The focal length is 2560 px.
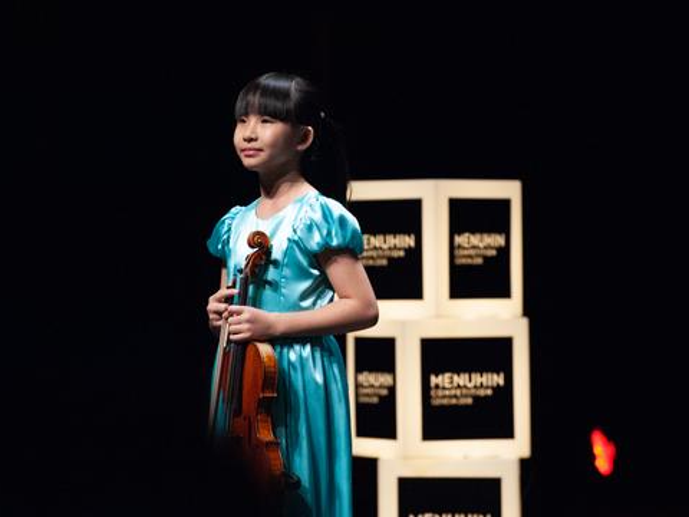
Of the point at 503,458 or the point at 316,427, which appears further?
the point at 503,458

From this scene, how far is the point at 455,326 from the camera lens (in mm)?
7998

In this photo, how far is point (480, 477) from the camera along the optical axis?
798 centimetres

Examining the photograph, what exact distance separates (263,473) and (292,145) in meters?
0.91

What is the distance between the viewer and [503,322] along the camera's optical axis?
8033mm

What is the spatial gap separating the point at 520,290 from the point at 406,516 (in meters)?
0.84

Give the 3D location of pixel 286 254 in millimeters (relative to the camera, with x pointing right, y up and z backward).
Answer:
(-109, 7, -4793)

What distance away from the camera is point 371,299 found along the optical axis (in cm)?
487

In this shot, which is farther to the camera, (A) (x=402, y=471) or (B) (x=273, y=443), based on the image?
(A) (x=402, y=471)

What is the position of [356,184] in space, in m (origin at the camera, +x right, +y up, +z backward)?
(0.04, 0.23, -8.09)

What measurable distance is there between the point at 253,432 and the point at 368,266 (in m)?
3.80

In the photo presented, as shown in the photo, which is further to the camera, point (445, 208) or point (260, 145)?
point (445, 208)

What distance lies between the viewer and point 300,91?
4.97 metres

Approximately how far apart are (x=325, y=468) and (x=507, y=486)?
3.32 m

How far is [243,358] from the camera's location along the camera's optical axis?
453 centimetres

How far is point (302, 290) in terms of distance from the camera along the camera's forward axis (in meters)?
4.82

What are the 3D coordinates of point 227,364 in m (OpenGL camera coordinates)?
(-0.21, -0.19, -4.61)

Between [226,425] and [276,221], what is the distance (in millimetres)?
553

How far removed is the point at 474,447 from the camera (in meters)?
8.09

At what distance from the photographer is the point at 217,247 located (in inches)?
210

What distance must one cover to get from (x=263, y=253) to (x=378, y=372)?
11.4 ft
